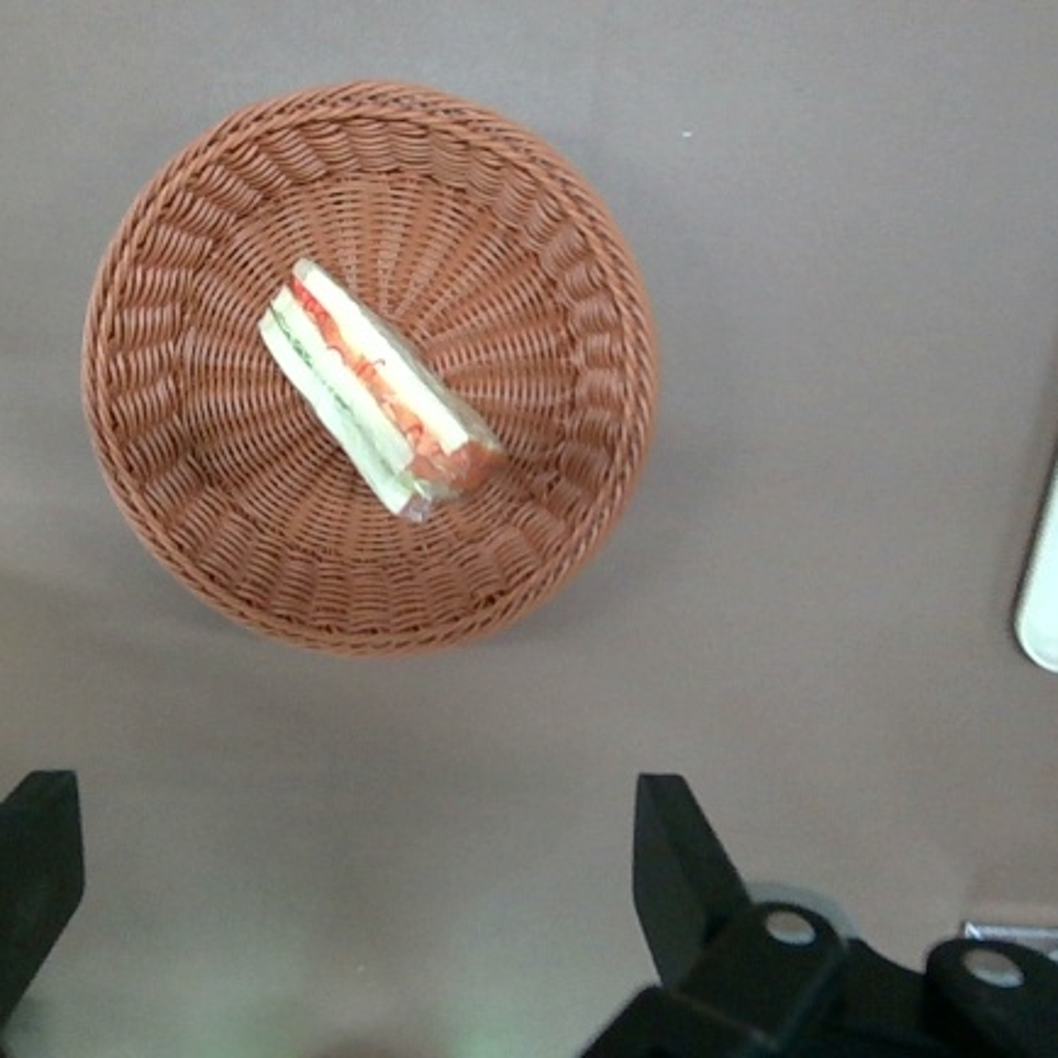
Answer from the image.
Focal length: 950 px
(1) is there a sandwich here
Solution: yep
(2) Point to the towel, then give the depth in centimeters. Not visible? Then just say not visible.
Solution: not visible
